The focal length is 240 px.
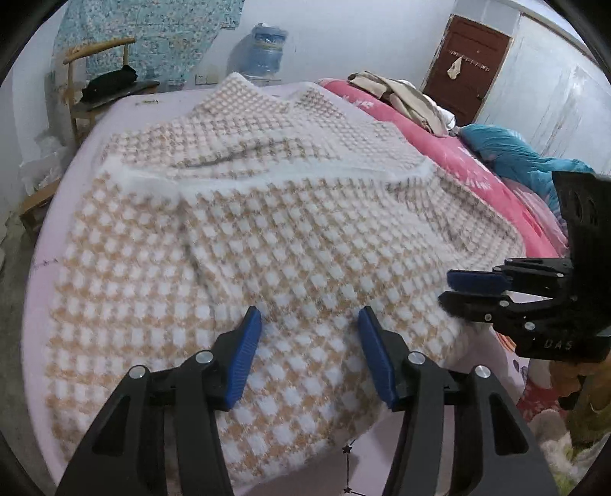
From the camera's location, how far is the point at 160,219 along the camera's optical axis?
125 mm

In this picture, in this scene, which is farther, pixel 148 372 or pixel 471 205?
pixel 471 205

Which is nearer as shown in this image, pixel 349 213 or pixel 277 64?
pixel 349 213

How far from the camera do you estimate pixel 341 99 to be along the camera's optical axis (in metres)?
0.480

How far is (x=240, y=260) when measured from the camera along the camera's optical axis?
0.126 metres

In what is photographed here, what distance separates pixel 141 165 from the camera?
0.470 ft

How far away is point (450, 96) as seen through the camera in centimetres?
179.0

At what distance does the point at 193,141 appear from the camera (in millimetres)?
186

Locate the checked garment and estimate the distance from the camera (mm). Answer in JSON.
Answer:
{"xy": [267, 236], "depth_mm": 137}

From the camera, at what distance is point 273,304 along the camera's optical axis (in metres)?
0.117

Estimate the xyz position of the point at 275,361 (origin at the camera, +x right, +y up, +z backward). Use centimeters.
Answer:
(-1.4, -4.8, -9.9)

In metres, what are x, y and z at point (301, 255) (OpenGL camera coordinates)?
(-0.003, 0.001, -0.133)

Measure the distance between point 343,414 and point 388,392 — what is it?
0.040 m

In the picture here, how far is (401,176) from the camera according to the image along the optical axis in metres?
0.213

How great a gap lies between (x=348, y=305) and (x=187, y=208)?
11.1cm

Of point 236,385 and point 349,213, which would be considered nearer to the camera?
point 236,385

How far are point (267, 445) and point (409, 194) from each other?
0.228m

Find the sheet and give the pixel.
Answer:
(58, 213)

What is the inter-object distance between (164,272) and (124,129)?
31.2cm
